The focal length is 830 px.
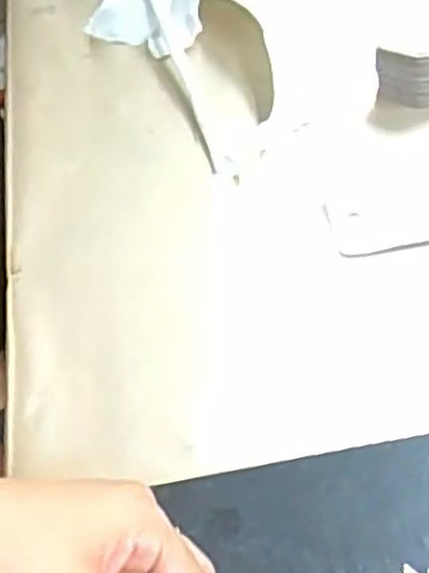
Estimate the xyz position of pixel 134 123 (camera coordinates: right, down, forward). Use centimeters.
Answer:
(-4.8, -9.8, 51.3)

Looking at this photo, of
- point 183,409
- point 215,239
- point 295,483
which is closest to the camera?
point 295,483

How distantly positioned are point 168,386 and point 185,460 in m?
0.04

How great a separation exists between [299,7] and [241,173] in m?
0.15

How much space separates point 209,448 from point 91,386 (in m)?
0.07

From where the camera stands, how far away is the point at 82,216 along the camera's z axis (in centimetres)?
48.8

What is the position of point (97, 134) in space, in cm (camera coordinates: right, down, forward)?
(-6.9, -9.1, 51.2)

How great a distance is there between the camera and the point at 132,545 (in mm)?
294

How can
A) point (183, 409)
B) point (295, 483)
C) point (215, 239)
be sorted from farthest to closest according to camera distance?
point (215, 239) → point (183, 409) → point (295, 483)

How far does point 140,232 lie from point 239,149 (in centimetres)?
7.7

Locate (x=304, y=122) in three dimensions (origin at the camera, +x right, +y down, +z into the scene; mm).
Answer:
(55, -99, 505)

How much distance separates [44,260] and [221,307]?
0.336 feet

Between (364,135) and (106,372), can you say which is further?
(364,135)

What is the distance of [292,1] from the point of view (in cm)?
56.4

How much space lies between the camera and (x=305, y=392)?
16.46 inches

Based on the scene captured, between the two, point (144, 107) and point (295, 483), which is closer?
point (295, 483)

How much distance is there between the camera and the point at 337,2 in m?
0.57

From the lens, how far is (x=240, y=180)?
0.49 metres

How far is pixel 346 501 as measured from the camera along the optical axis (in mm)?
371

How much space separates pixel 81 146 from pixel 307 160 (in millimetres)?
135

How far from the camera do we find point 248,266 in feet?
1.53

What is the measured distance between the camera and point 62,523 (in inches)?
11.31

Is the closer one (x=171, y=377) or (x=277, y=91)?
(x=171, y=377)
